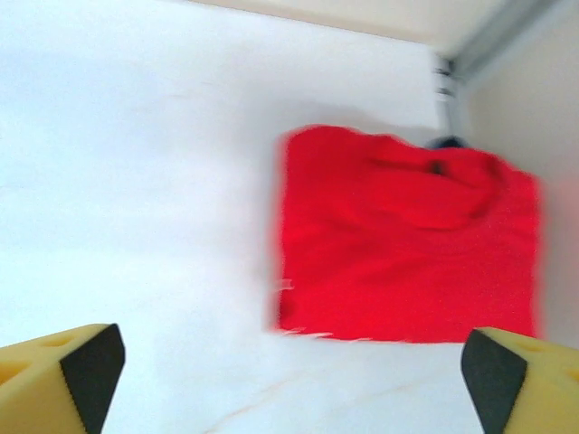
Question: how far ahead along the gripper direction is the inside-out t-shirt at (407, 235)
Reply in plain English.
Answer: The approach depth from the fingertips to the inside-out t-shirt at (407, 235) is about 7.3 inches.

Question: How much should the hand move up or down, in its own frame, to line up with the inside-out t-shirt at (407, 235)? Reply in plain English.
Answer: The up/down move of the end effector in its own frame that lines it up with the inside-out t-shirt at (407, 235) is 2.8 inches down.

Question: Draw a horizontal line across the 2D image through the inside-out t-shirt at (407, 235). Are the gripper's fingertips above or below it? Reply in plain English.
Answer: The gripper's fingertips appear below the inside-out t-shirt at (407, 235) in the 2D image.

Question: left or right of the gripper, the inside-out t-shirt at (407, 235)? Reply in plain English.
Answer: Aligning the TCP with the inside-out t-shirt at (407, 235) requires a shift to the right.

